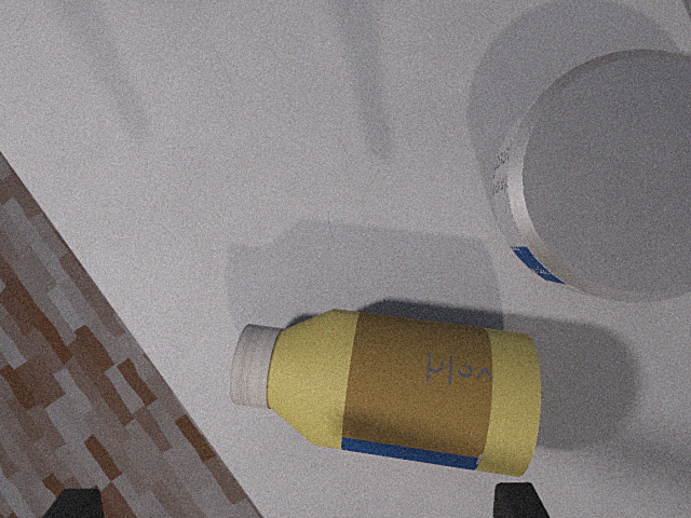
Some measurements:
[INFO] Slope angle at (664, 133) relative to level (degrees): 0 deg
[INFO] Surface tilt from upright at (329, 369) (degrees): 70 deg
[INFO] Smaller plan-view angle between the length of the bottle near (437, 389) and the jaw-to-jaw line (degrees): 7 deg
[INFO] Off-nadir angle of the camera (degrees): 6 deg
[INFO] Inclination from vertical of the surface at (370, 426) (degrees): 71 deg
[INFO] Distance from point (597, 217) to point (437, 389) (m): 0.08 meters
